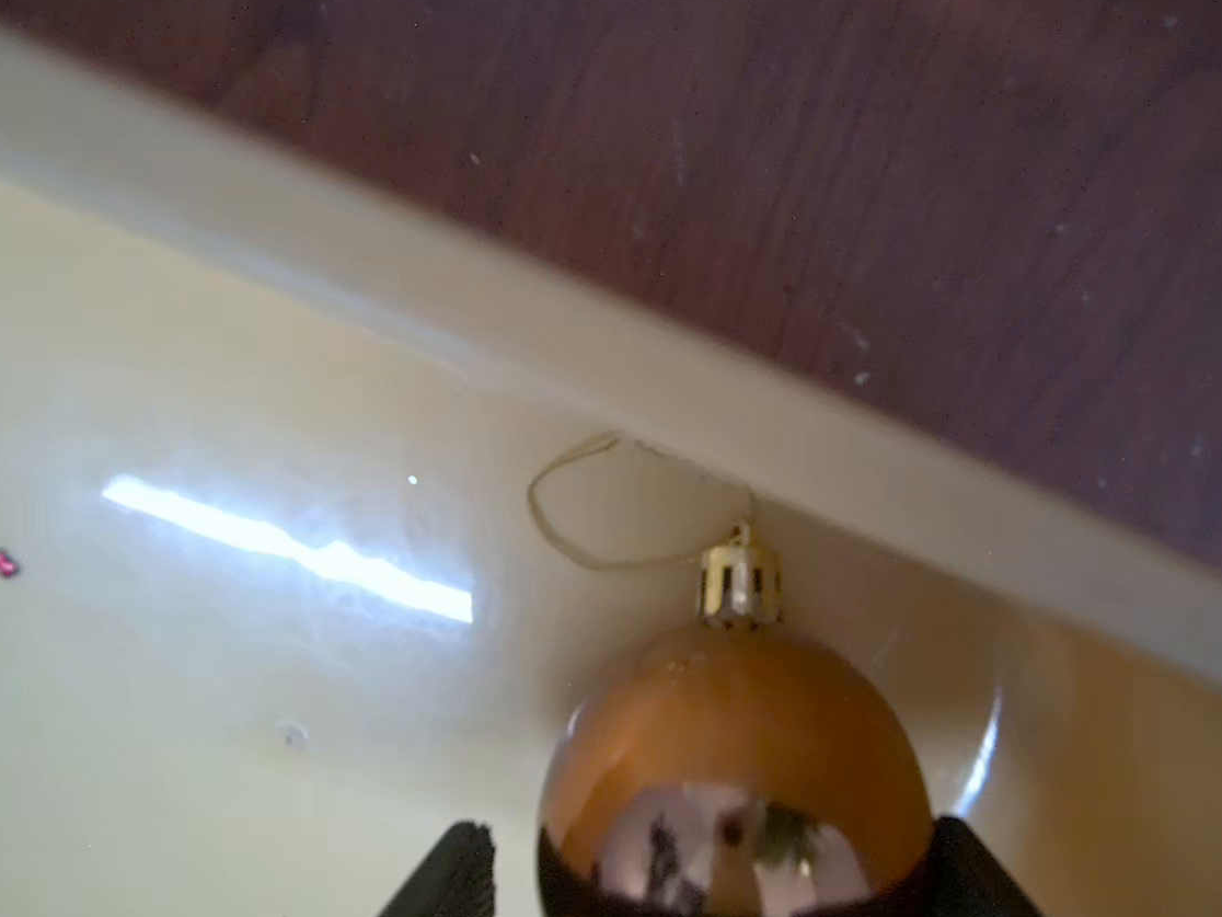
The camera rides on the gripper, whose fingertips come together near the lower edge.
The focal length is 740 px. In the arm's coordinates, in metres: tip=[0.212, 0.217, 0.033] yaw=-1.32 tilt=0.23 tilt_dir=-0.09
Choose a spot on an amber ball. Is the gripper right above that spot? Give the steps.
Amber ball: at (737, 802)
Where the gripper would land: (717, 867)
Gap right in the picture ≈ 0.001 m
Gap up in the picture ≈ 0.020 m
Picture right, in the arm's axes = (cos(yaw), sin(yaw)) = (cos(-1.32), sin(-1.32)) = (0.248, -0.969)
Picture up, in the arm's axes = (-sin(yaw), cos(yaw)) = (0.969, 0.248)
Move = gap right × picture right + gap up × picture up = 0.001 × (0.248, -0.969) + 0.020 × (0.969, 0.248) = (0.020, 0.004) m
New position = tip + move = (0.212, 0.217) + (0.020, 0.004) = (0.232, 0.221) m
Length of the move = √(0.020² + 0.004²) = 0.02040 m
Lined up (within 0.02 m)? 0.02040 ≥ 0.02, so no
